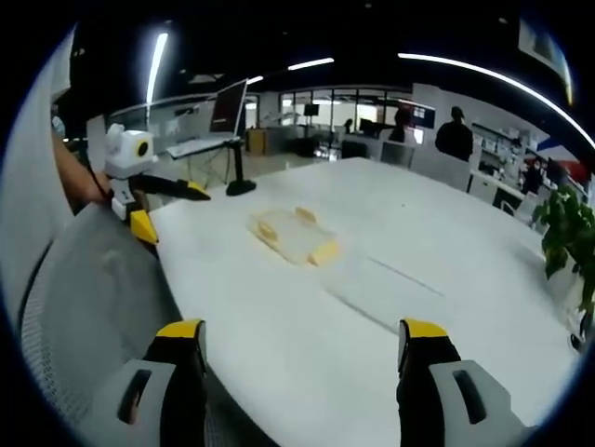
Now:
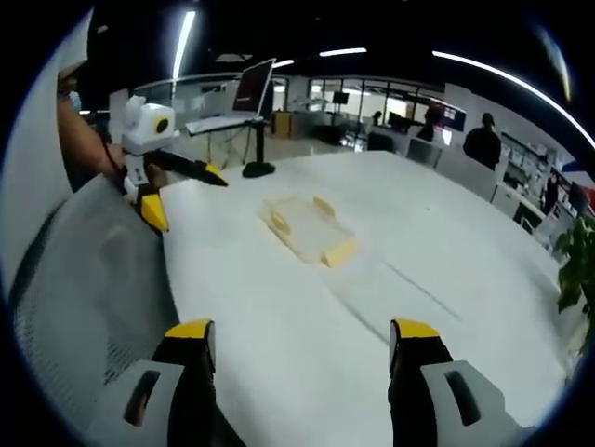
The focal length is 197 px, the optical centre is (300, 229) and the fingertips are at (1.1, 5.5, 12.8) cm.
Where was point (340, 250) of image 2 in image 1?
[325, 250]
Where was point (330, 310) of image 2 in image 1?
[323, 303]
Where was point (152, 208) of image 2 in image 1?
[140, 222]
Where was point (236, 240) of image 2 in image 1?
[228, 251]
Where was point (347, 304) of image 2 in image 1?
[339, 297]
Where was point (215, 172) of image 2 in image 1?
[197, 188]
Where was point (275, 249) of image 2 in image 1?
[264, 256]
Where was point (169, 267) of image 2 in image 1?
[169, 279]
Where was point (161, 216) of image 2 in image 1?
[150, 229]
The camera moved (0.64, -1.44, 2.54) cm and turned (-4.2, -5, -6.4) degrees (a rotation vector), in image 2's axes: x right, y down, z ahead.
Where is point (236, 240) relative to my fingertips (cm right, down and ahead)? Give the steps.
In image 1: (228, 251)
Lens distortion: too large to triangulate
Depth by eye ≈ 30.6 cm
Right of the camera ≈ -10.3 cm
Down from the camera ≈ 1.8 cm
From the fingertips = (right, down, depth) − fingertips = (-10.3, 1.8, 30.6) − (1.1, 5.5, 12.8) = (-11.4, -3.7, 17.8) cm
Between the fingers? no
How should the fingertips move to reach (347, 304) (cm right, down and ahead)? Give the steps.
In image 1: (339, 297)
Lens distortion: too large to triangulate
Depth by eye ≈ 22.4 cm
Right of the camera ≈ 5.7 cm
Down from the camera ≈ 9.2 cm
From the fingertips = (right, down, depth) − fingertips = (5.7, 9.2, 22.4) − (1.1, 5.5, 12.8) = (4.6, 3.7, 9.6) cm
Between the fingers? no
